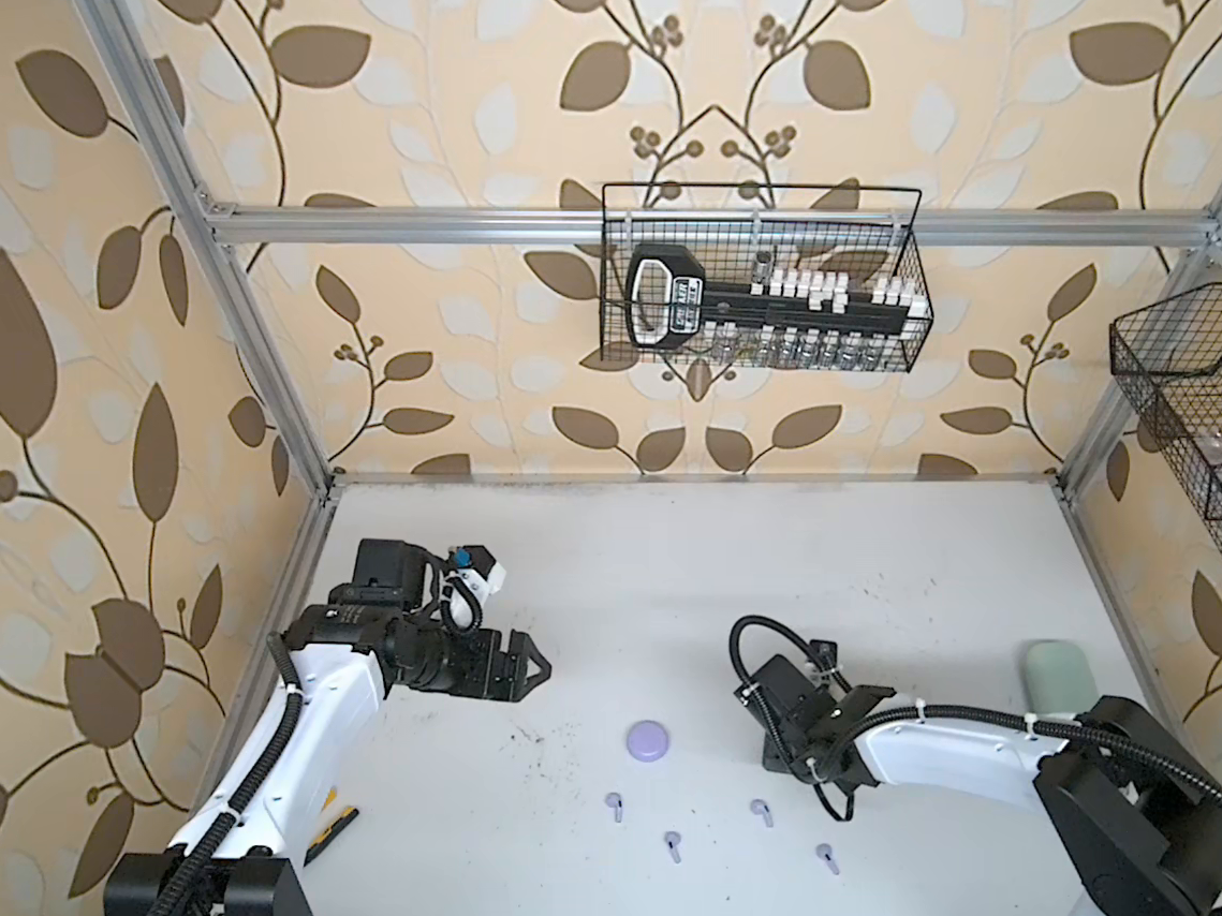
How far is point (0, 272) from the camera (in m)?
0.671
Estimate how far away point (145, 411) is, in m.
0.857
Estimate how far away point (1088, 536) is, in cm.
121.5
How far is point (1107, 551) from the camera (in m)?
1.195
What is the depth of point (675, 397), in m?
1.148
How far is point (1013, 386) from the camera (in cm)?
112.8
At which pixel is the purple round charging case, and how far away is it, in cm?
(647, 740), 94.1 cm
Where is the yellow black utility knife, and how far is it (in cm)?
(352, 812), 89.2 cm
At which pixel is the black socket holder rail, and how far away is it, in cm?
(673, 300), 84.9 cm
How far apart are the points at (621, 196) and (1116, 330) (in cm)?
57.1
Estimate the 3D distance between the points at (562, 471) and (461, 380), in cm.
21.4
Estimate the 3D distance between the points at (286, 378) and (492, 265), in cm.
36.2
